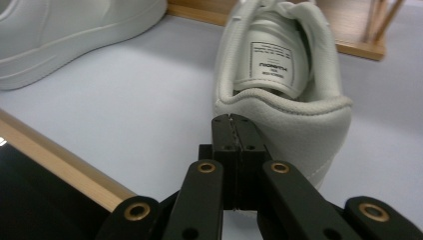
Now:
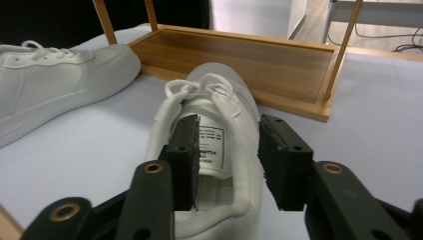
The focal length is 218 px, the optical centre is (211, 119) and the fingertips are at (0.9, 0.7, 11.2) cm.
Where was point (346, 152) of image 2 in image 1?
[405, 89]
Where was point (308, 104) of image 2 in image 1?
[358, 43]
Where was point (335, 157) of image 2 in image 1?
[395, 93]
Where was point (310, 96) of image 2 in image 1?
[358, 36]
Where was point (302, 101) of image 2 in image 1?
[351, 40]
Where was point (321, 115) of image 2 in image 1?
[375, 53]
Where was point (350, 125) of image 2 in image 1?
[405, 64]
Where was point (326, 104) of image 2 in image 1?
[379, 43]
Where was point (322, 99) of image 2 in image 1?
[374, 38]
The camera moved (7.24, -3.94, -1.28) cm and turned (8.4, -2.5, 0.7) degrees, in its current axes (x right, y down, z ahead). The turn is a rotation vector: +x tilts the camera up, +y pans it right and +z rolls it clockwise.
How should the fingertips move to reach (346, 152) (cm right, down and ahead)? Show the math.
Match in image 1: (405, 89)
Lens distortion: small
With the camera's turn undone = (405, 89) rotated by (-8.4, 2.5, -0.7) degrees = (420, 118)
Parallax in x = 420 − 346 = 74 px
Pixels from centre = 420 − 211 = 209 px
Depth = (focal length × move right − pixels from centre × move ahead) ÷ parallax = (218 × 7.24 − 209 × (-1.28)) ÷ 74 = (1578.32 − (-267.52)) ÷ 74 = 1845.84 ÷ 74 = 24.9 cm
Right of the camera ≈ 15.6 cm
Down from the camera ≈ 3.8 cm
Offset = (right, down, depth) − fingertips = (15.6, 3.8, 24.9) − (0.9, 0.7, 11.2) = (14.7, 3.1, 13.7) cm
If I closed now, would that point be between the fingertips? no
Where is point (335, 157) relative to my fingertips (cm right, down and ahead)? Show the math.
Match in image 1: (395, 93)
Lens distortion: small
With the camera's turn undone = (395, 93) rotated by (-8.4, 2.5, -0.7) degrees = (410, 122)
Parallax in x = 410 − 335 = 75 px
Pixels from centre = 410 − 211 = 199 px
Depth = (focal length × move right − pixels from centre × move ahead) ÷ parallax = (218 × 7.24 − 199 × (-1.28)) ÷ 75 = (1578.32 − (-254.72)) ÷ 75 = 1833.04 ÷ 75 = 24.4 cm
Right of the camera ≈ 14.1 cm
Down from the camera ≈ 4.3 cm
Offset = (right, down, depth) − fingertips = (14.1, 4.3, 24.4) − (0.9, 0.7, 11.2) = (13.2, 3.6, 13.2) cm
If I closed now, would that point be between the fingertips? no
